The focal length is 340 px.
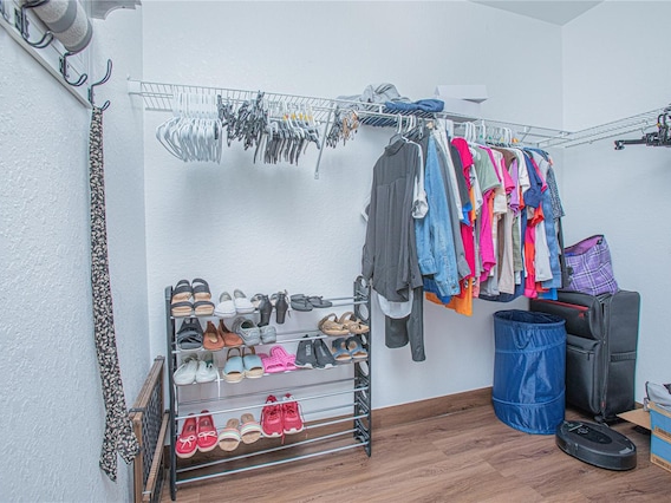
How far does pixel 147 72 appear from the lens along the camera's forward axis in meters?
1.62

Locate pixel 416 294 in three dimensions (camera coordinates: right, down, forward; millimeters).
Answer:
(373, 198, 1577)

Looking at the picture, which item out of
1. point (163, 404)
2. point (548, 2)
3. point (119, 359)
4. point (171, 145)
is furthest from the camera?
point (548, 2)

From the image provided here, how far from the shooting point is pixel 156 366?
1572 millimetres

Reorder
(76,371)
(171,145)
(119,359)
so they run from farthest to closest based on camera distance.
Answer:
(171,145) > (119,359) > (76,371)

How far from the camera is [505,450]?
1.83 meters

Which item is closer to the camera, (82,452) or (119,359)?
(82,452)

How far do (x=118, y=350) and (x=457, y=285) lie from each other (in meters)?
1.28

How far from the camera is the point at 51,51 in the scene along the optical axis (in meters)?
0.73

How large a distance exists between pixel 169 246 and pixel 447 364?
182 centimetres

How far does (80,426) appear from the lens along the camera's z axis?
82 centimetres

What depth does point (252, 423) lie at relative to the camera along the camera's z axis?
1.61m

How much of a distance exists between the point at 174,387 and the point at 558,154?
290cm

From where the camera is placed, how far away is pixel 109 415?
2.85 feet

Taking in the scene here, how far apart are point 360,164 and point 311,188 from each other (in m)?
0.34

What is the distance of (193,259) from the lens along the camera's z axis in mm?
1692

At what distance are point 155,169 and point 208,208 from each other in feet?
0.98

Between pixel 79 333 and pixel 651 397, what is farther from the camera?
pixel 651 397

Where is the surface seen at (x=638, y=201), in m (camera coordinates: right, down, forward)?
(1.86, -0.31, 2.11)

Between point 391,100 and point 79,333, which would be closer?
point 79,333

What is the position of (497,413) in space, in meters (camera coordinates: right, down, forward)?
(1.03, 1.03, 2.17)

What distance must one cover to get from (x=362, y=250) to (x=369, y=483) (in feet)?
3.82

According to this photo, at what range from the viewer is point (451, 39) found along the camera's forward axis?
7.27 ft
